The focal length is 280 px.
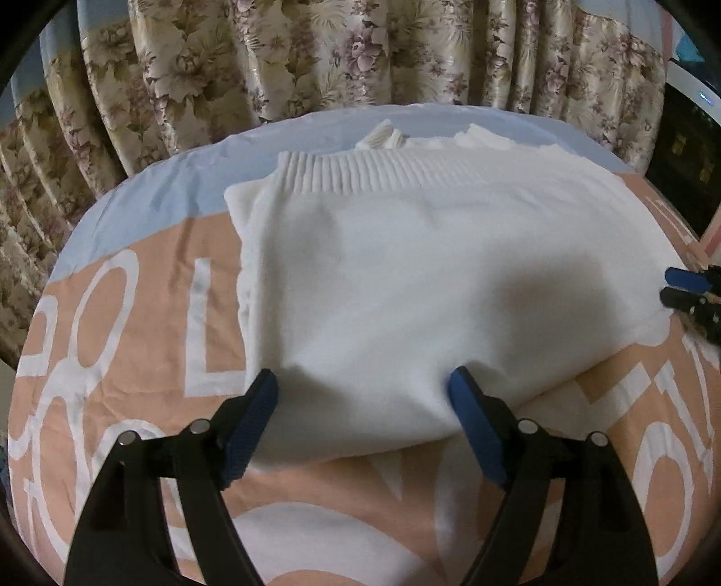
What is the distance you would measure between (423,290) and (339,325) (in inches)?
1.79

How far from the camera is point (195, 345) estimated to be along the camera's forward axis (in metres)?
0.143

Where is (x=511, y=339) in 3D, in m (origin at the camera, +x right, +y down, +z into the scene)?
(0.073, 0.021, 0.119)

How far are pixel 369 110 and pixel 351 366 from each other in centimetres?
41.6

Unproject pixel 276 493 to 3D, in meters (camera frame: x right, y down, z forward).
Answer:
(-0.037, 0.087, 0.095)

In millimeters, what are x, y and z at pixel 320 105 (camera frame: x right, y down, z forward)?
(-100, -477, 573)

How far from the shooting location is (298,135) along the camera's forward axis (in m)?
0.324

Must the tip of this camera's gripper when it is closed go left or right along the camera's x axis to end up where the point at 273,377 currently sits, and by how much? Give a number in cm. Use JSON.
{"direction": "left", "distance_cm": 3.6}

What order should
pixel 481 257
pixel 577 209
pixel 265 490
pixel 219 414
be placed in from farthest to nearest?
1. pixel 577 209
2. pixel 481 257
3. pixel 265 490
4. pixel 219 414

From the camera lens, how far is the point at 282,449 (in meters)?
0.098

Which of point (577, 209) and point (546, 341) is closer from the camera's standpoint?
point (546, 341)

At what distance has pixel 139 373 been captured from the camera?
131mm

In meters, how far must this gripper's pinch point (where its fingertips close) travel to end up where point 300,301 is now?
0.043

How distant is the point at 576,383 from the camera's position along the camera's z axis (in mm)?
113

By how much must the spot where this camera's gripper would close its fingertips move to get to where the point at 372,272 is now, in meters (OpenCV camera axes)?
(0.007, -0.047, 0.016)

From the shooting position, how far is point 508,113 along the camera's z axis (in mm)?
368

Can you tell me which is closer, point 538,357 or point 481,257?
point 538,357

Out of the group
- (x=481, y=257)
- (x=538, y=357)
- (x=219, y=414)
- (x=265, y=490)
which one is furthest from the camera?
(x=481, y=257)

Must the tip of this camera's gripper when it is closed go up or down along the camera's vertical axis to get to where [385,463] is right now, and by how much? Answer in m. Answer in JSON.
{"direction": "down", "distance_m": 0.037}

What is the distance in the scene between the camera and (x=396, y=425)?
0.345 ft

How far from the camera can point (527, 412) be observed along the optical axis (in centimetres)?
10.8

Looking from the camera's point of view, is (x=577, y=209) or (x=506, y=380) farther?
(x=577, y=209)

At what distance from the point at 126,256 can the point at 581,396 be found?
1.248 feet

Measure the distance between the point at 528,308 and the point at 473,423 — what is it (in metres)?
0.077

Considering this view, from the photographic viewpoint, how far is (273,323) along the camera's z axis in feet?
0.405

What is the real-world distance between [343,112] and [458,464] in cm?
45.6

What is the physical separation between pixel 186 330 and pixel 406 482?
152 mm
